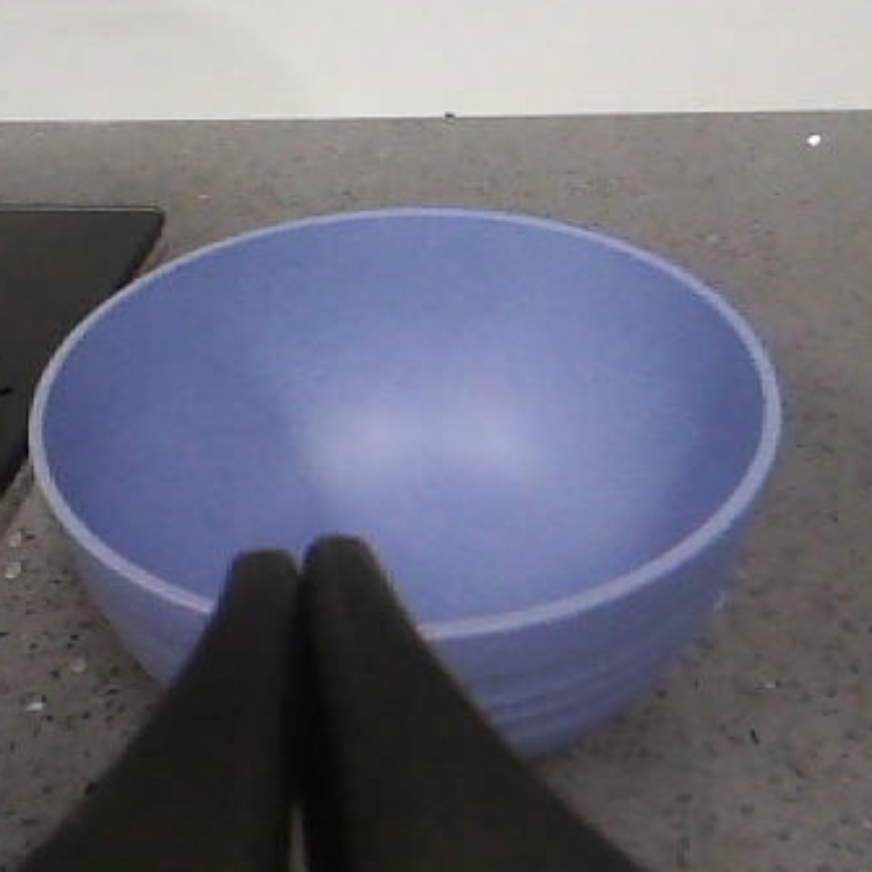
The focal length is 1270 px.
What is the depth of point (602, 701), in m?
0.216
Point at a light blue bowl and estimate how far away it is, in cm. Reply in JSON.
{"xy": [514, 399], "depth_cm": 32.0}
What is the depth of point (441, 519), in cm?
31.3
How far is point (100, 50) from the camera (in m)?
0.590
